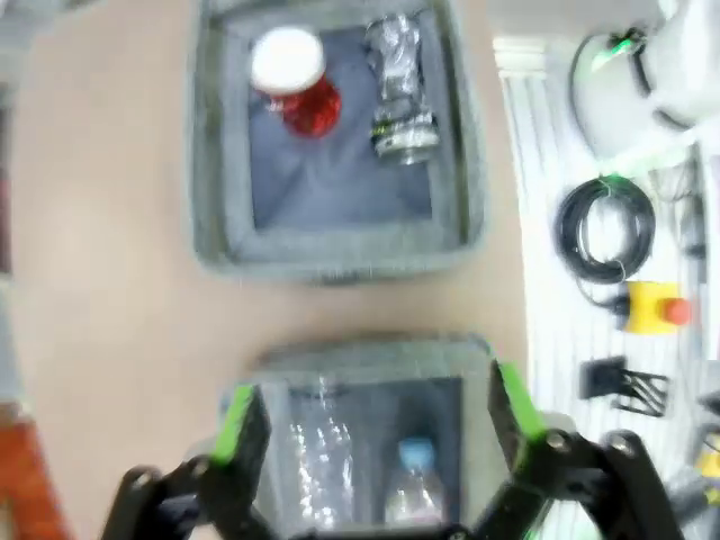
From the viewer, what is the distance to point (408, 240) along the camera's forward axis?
0.352 m

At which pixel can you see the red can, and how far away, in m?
(294, 84), 0.236 m

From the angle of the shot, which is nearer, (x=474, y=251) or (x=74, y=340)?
(x=474, y=251)

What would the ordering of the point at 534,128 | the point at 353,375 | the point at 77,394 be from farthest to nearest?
the point at 534,128 → the point at 77,394 → the point at 353,375

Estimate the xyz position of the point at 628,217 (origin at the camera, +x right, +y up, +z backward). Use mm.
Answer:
(371, 81, -478)

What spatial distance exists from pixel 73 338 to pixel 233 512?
1.369ft

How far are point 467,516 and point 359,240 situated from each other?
0.975 ft

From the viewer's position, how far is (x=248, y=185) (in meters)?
0.354

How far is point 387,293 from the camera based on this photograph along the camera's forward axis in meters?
0.370

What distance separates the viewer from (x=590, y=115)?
17.94 inches

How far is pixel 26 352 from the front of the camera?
378 millimetres

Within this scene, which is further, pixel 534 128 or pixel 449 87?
pixel 534 128

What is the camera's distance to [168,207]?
37.0cm

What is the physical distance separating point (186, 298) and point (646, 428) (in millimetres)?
681

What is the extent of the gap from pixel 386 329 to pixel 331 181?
5.59 inches

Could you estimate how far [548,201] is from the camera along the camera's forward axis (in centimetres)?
50.1

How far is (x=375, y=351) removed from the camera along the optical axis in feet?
0.992

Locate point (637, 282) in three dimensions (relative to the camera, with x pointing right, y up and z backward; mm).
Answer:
(370, -9, -460)

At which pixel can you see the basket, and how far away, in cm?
(213, 168), 32.5 cm
